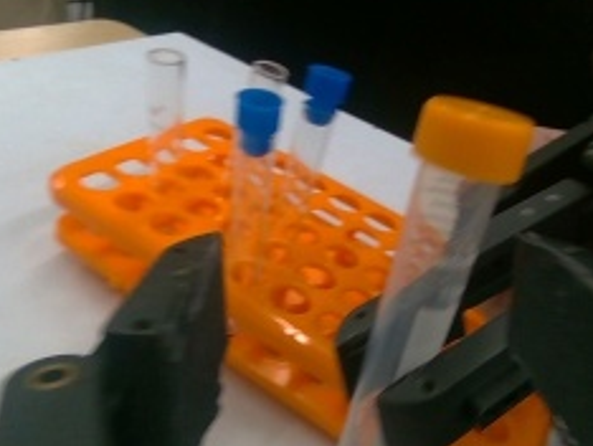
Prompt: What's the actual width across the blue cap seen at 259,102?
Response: about 1.4 centimetres

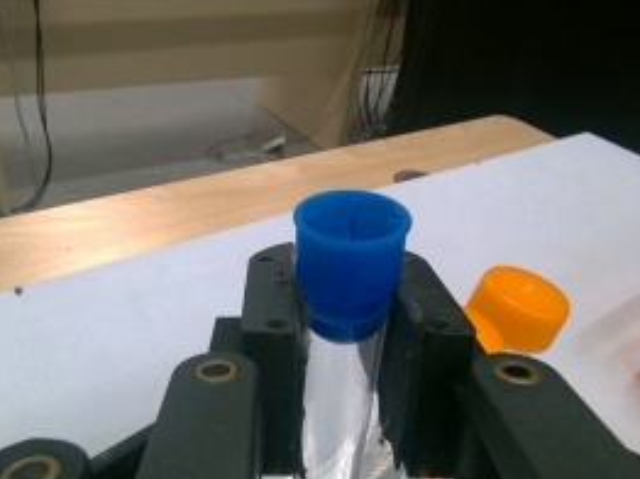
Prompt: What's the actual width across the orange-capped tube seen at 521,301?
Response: about 2.0 centimetres

